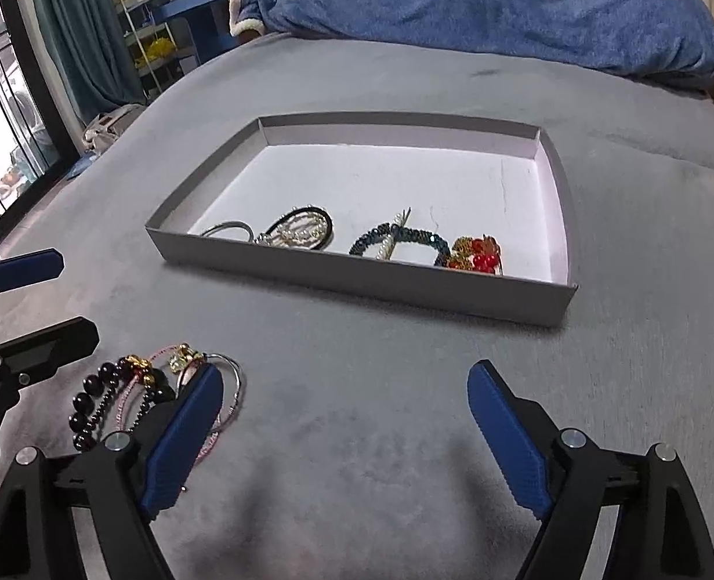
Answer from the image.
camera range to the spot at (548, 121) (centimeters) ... 35.9
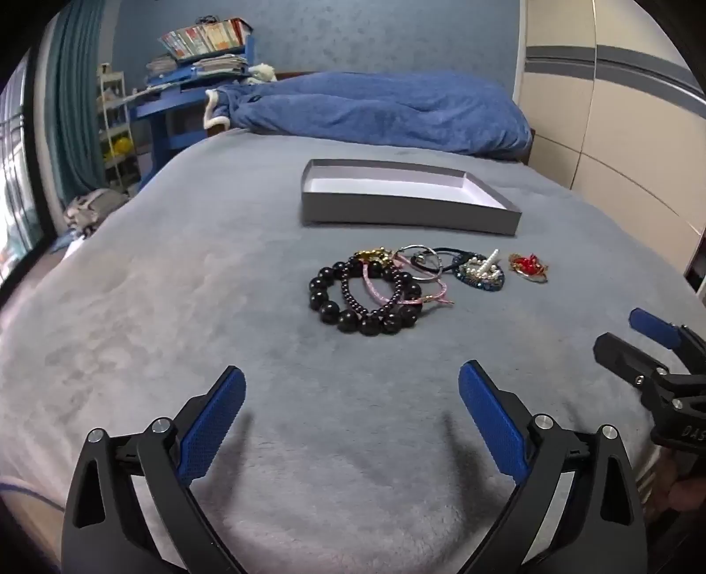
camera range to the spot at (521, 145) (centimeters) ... 84.9
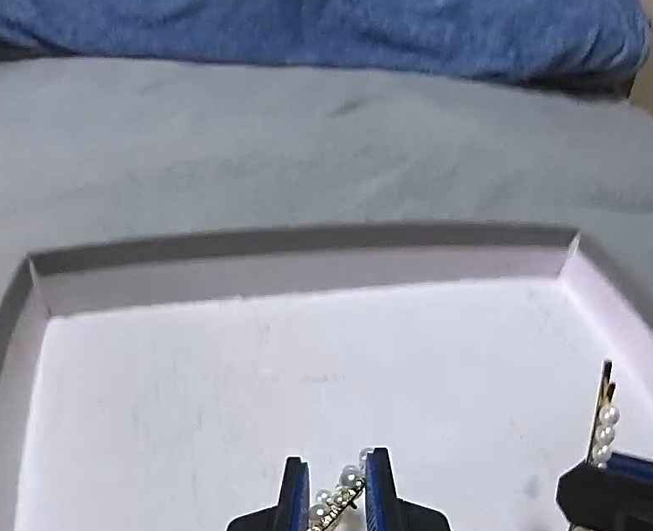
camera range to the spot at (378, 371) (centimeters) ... 21.5
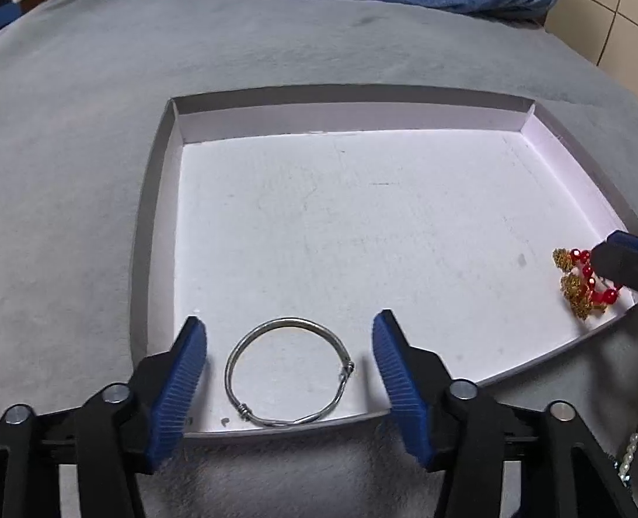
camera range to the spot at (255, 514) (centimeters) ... 10.4
